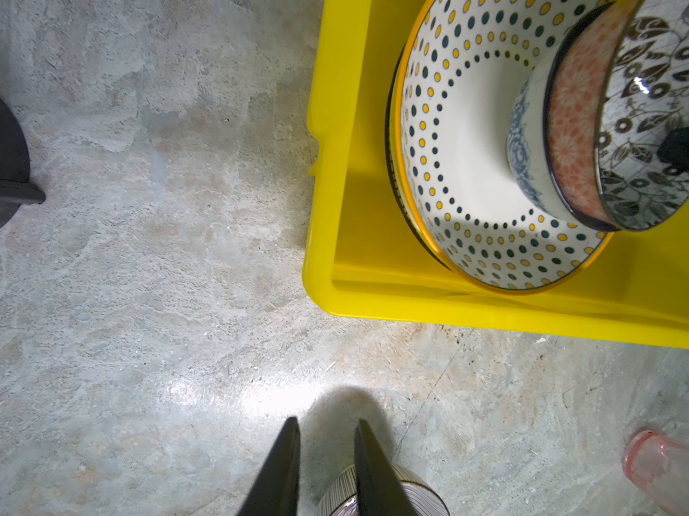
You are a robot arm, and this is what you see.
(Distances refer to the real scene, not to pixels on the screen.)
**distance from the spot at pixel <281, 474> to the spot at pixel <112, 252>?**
19.9 centimeters

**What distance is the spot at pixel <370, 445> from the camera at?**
7.9 centimeters

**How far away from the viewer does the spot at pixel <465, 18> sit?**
19.9 centimeters

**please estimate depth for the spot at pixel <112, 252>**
19.1 centimeters

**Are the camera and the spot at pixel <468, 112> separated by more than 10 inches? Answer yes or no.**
no

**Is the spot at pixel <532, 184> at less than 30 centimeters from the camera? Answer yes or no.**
yes

